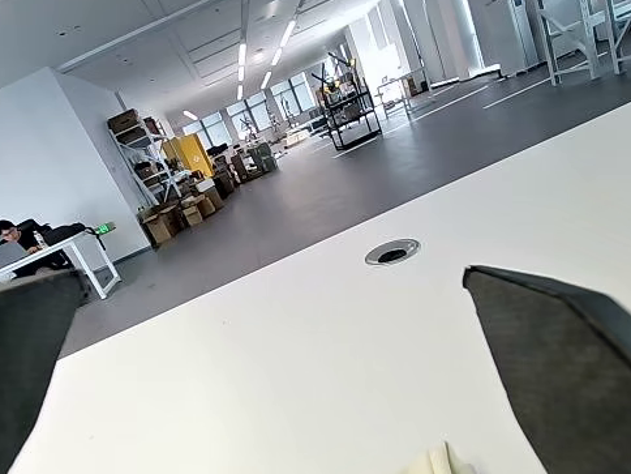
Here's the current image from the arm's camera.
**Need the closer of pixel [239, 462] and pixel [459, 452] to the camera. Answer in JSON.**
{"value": "pixel [459, 452]"}

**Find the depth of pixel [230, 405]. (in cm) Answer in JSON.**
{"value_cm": 31.5}

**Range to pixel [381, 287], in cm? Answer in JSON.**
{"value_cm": 42.6}

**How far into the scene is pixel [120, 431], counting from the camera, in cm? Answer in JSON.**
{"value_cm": 34.5}

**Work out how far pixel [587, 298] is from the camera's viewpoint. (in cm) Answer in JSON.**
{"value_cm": 6.1}

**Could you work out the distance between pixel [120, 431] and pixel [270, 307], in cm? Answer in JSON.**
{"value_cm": 21.5}

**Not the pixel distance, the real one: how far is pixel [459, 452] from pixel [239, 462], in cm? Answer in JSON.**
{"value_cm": 14.1}

